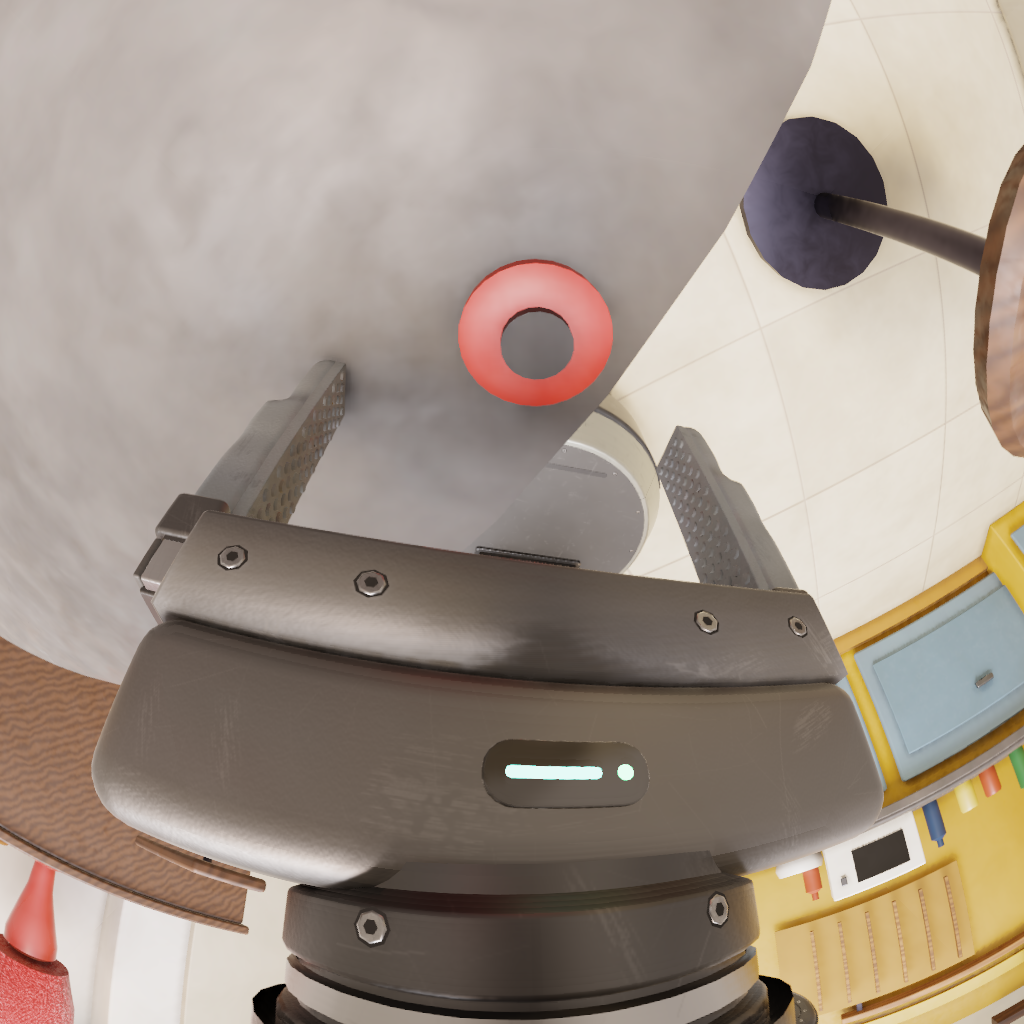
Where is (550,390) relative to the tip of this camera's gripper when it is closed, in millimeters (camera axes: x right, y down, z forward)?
(11, -4, -16)

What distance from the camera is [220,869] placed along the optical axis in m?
0.55

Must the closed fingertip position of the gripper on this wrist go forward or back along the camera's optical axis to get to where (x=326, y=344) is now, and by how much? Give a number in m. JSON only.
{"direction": "back", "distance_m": 0.019}

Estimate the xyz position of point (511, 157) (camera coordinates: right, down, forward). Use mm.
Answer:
(0, -92, 97)

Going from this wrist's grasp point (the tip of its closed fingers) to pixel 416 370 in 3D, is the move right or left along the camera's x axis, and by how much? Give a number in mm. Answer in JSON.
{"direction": "left", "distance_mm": 30}

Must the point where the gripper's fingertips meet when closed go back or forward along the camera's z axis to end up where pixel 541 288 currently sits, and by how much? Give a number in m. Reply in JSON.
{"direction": "back", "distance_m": 0.036}

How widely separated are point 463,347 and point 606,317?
4.1cm

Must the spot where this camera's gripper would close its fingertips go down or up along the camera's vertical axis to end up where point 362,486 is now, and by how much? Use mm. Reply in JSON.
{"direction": "down", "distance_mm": 22}

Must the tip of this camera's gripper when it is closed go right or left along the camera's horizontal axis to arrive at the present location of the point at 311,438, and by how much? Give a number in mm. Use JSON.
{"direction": "left", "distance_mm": 54}

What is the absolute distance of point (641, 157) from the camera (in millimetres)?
95

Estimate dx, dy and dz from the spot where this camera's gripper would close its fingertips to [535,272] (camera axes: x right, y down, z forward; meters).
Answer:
(0.006, -0.032, -0.038)

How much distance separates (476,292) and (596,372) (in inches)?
1.65

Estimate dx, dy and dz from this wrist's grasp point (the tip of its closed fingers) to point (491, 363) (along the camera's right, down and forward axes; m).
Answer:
(-0.006, -0.011, -0.022)

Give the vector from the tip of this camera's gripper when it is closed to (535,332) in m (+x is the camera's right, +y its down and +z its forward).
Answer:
(0.006, -0.016, -0.033)

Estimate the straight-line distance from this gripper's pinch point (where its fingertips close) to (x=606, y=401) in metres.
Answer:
0.80

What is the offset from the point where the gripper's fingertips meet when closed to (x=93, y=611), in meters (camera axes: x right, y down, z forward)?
(-0.308, 0.105, 0.088)

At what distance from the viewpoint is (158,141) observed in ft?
0.26

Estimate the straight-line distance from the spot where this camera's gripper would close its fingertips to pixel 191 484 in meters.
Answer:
0.14

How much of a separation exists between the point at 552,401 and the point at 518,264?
0.04 metres

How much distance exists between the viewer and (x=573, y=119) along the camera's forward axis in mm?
89
